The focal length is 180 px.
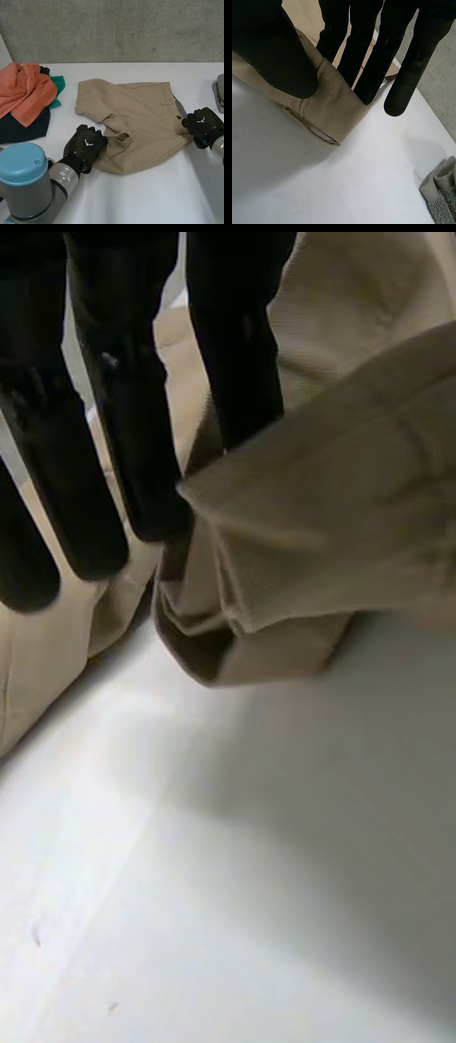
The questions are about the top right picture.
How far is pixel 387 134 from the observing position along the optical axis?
0.923 ft

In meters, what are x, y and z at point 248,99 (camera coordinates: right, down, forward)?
(-0.078, -0.010, 0.147)

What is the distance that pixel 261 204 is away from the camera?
11.5cm

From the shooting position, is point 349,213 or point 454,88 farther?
point 454,88

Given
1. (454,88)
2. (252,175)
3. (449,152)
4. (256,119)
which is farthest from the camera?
(454,88)

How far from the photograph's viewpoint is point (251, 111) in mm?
144

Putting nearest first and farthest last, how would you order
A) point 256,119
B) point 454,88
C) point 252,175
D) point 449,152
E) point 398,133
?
point 252,175 < point 256,119 < point 398,133 < point 449,152 < point 454,88

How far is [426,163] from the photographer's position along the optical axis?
1.074 ft

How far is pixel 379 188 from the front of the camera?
20.5 centimetres

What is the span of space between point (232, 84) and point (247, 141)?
50 mm

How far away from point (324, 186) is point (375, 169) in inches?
3.18

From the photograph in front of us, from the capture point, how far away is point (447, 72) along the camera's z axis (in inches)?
22.48

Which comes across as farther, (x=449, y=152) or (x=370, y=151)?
(x=449, y=152)

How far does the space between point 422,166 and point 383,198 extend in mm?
139

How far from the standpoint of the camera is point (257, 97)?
0.154m

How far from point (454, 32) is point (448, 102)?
209 mm

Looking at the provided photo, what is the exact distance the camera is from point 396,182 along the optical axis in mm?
232

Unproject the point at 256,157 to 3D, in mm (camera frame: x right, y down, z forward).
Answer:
(-62, 32, 129)

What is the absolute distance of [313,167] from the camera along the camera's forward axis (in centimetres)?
15.7

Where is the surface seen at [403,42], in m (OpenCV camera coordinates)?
(0.198, -0.234, 0.619)

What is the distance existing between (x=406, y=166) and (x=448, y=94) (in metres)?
0.414

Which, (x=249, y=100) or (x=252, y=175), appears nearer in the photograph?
(x=252, y=175)

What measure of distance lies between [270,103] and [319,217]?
10.1 centimetres
